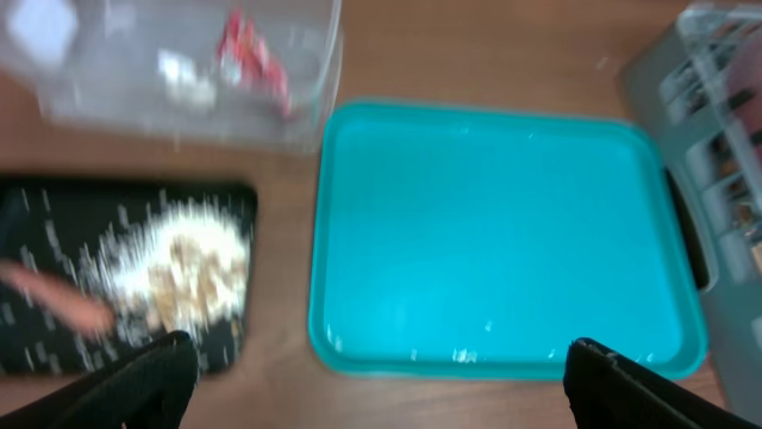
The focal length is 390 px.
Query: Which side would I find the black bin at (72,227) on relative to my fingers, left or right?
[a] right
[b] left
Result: b
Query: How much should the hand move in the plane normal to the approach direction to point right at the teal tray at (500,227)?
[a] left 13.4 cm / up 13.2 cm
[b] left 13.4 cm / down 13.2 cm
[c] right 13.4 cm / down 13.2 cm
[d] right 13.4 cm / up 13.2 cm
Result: c
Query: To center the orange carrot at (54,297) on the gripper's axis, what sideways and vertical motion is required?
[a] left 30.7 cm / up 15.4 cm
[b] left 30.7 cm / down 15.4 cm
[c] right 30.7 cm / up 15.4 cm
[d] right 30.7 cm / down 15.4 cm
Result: b
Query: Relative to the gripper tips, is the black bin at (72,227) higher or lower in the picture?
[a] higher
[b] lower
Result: a
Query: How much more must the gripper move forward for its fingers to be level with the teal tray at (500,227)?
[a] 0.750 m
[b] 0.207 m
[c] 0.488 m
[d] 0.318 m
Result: d
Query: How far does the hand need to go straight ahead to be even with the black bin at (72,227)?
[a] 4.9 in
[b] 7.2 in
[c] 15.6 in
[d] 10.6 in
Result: d
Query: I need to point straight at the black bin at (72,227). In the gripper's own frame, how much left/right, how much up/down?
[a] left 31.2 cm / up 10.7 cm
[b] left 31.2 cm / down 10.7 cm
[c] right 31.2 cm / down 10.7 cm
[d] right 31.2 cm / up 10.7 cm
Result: b
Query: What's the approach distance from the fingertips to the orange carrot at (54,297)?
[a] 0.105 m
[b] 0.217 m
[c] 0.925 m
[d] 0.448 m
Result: b
